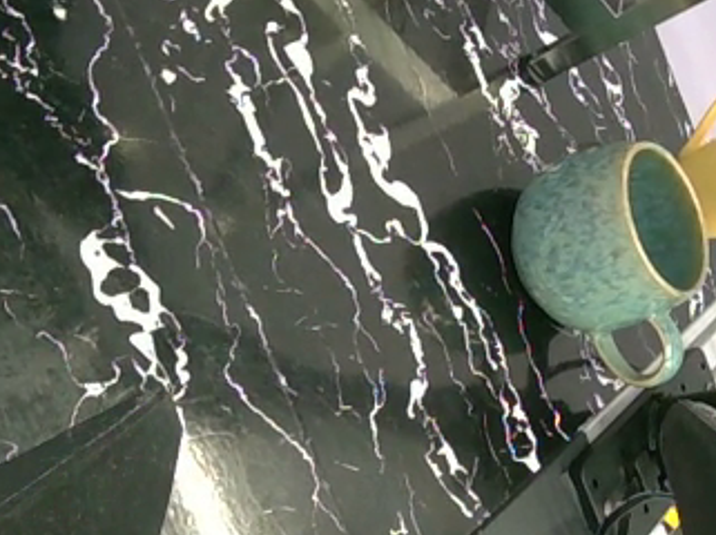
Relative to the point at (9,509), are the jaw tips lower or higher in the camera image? Higher.
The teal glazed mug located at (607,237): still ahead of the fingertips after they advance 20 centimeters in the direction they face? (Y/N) Y.
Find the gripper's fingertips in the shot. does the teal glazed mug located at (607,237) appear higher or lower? Higher.
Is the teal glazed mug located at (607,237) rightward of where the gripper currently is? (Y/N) Y.
